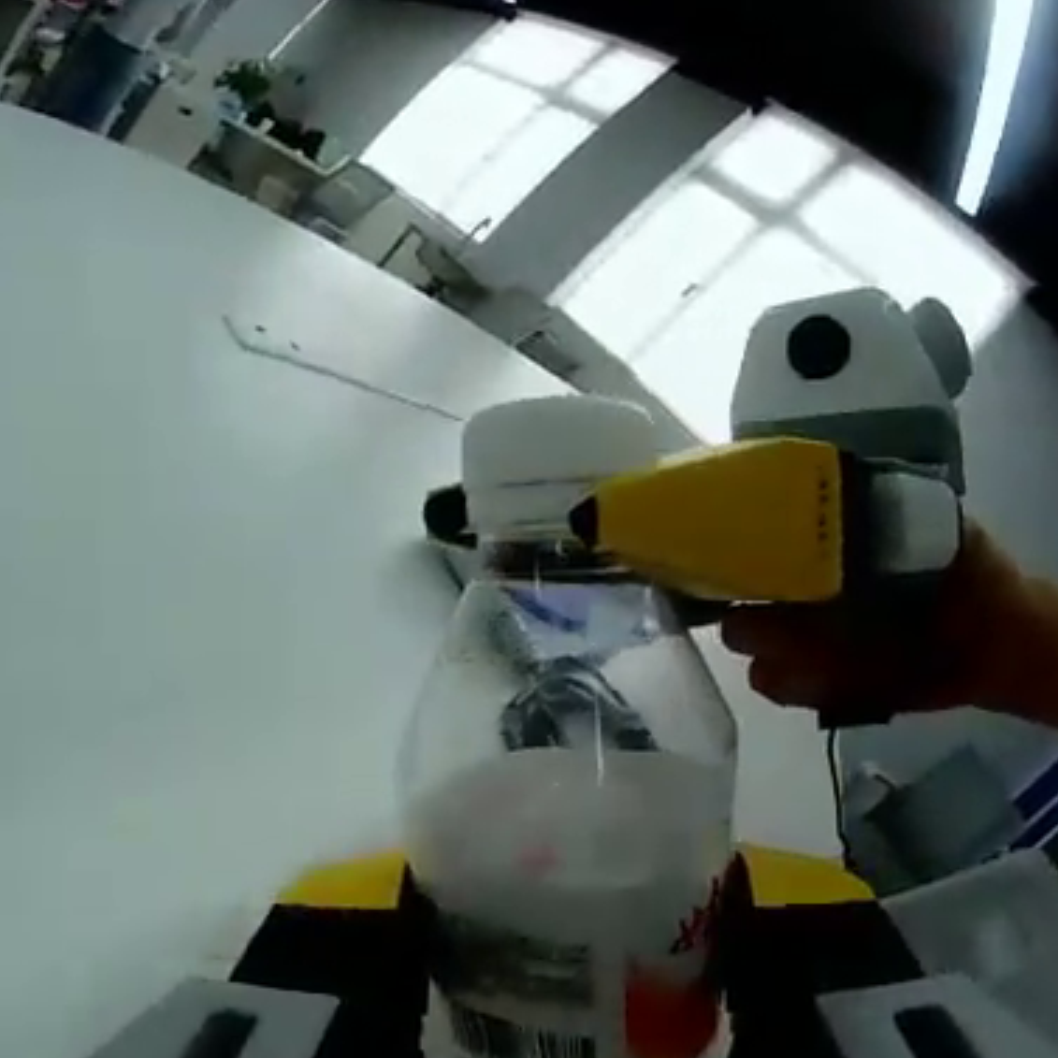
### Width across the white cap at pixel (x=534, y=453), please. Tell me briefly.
Somewhere near 2.0 cm.

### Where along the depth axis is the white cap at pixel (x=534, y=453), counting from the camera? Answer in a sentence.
Its depth is about 8.4 cm.

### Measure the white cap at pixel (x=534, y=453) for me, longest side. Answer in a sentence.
I'd guess 2.9 cm.

